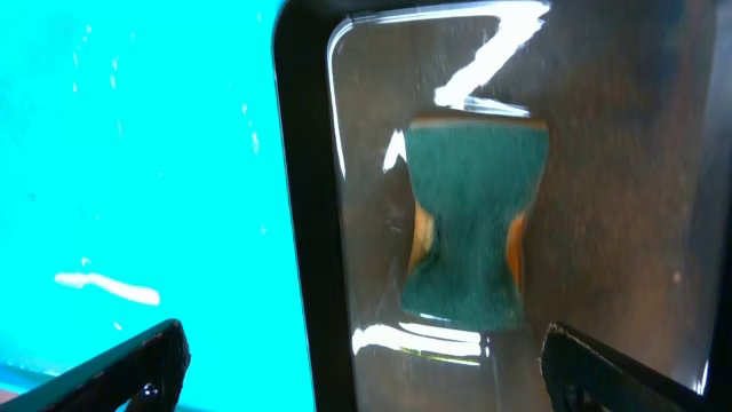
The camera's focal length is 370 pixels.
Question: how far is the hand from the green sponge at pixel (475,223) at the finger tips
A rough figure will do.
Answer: about 8 centimeters

